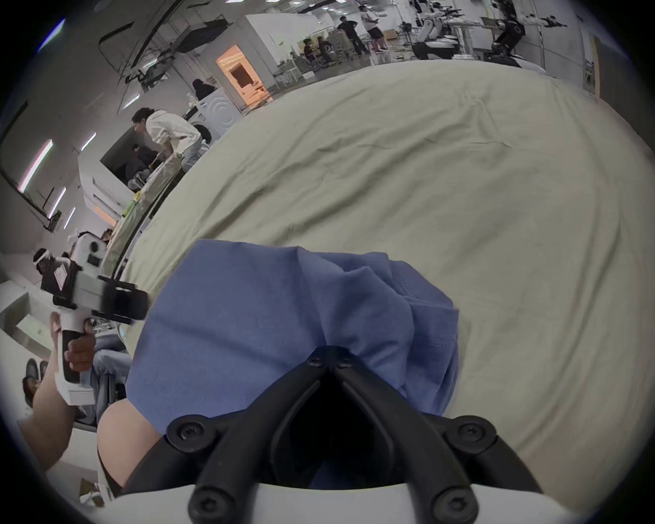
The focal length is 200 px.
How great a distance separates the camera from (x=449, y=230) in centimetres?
12.3

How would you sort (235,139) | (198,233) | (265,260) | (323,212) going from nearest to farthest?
(265,260), (323,212), (198,233), (235,139)

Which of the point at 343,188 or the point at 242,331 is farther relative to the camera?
the point at 343,188

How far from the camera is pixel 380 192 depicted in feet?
0.543

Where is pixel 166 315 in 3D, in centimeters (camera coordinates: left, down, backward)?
(15.3, 5.0, -15.0)

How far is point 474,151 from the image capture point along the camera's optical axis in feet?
0.486

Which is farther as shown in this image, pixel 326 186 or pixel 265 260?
pixel 326 186

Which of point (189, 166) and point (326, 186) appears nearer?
point (326, 186)

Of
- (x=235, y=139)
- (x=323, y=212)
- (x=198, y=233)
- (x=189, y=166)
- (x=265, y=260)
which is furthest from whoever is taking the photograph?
(x=189, y=166)

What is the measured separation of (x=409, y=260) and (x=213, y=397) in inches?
6.53

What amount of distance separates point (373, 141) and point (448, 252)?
0.561 ft

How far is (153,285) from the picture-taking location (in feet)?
0.951

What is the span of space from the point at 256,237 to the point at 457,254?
7.20 inches

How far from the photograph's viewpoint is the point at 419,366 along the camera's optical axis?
83 mm

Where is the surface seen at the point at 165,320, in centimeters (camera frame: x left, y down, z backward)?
(15.6, 5.5, -14.9)

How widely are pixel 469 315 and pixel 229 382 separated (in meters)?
0.155

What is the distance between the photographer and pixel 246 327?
127mm

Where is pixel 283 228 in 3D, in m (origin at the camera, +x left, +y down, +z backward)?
(0.042, -0.033, -0.192)

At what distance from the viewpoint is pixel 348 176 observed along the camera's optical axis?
0.641 feet

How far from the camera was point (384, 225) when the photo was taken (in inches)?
5.77

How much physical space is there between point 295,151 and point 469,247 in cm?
27.3

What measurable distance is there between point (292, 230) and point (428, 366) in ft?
0.504

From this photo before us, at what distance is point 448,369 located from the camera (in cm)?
7.6
